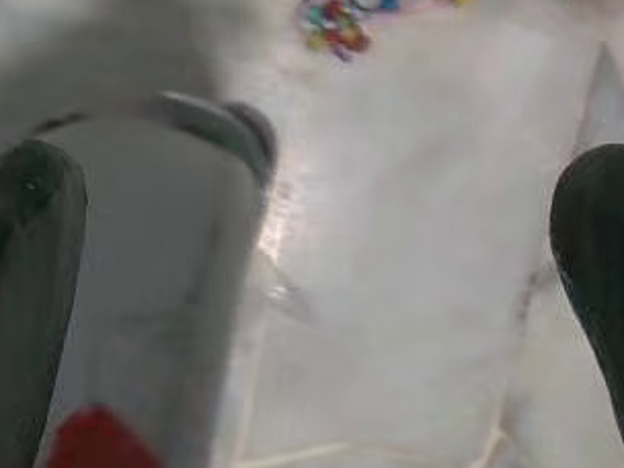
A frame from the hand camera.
The distance between the camera and pixel (x=296, y=306) comes out to 65.7 cm.
With pixel (x=567, y=220) set to zero depth, pixel (x=491, y=267) sits at 56.9 cm.
The camera sees pixel (x=9, y=11) at a depth of 59.0 cm.
Measured point to point, pixel (x=313, y=42) and pixel (x=9, y=11) are 23.1 cm apart.
The estimated depth of pixel (x=493, y=329) from the camera is 68.0 cm.
In camera coordinates, pixel (x=249, y=97) has a depth of 62.3 cm.
